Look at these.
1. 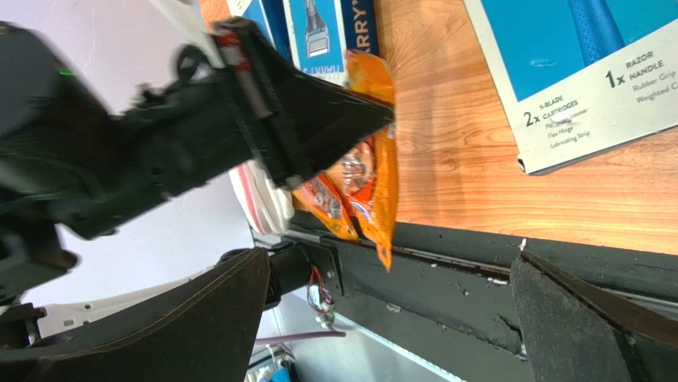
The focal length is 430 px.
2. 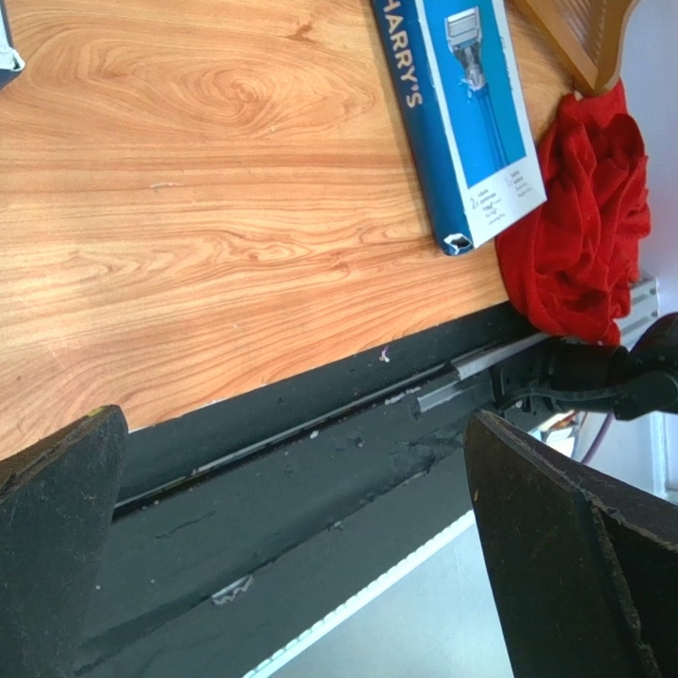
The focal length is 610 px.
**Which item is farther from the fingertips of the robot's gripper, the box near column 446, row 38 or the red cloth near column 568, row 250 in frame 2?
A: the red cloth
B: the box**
A

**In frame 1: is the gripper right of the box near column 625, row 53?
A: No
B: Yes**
A

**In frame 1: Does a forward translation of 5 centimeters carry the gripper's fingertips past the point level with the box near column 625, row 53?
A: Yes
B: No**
B

